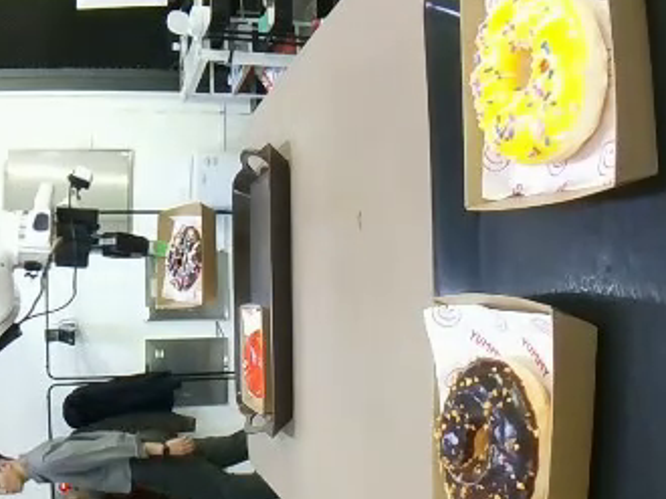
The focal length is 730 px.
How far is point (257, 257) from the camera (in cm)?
108.8
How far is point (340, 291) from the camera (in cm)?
74.0
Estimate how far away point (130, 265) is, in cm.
426.3
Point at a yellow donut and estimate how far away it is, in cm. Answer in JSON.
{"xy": [541, 53], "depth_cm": 30.6}
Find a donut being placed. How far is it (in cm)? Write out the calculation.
Location: (188, 245)
Edges: (183, 227), (183, 291)
Size in pixels = 291 − 227 = 64 px
Real size ≈ 9.4 cm
Distance = focal length × real size / size in pixels = 730 × 9.4 / 64 = 107.2 cm
